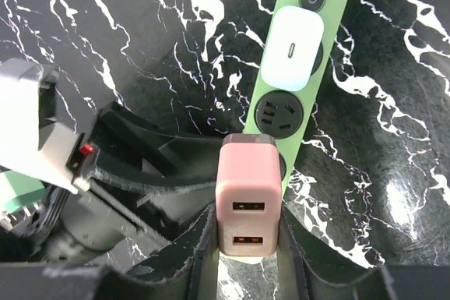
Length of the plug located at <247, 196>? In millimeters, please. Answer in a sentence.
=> The length of the plug located at <247, 196> is about 56 millimetres.
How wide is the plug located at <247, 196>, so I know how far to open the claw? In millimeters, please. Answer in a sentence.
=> To grasp the plug located at <247, 196>, the gripper must open about 26 millimetres.
